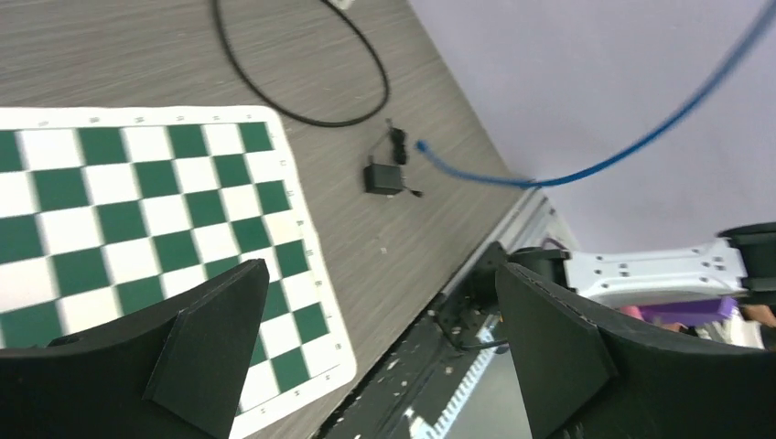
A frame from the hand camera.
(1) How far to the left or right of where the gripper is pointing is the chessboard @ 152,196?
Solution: 22.2 centimeters left to line up with the chessboard @ 152,196.
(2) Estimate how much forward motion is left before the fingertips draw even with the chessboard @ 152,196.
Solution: It's 17.8 centimeters.
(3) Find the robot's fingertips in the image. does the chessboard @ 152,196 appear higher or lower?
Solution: The chessboard @ 152,196 is higher in the image.
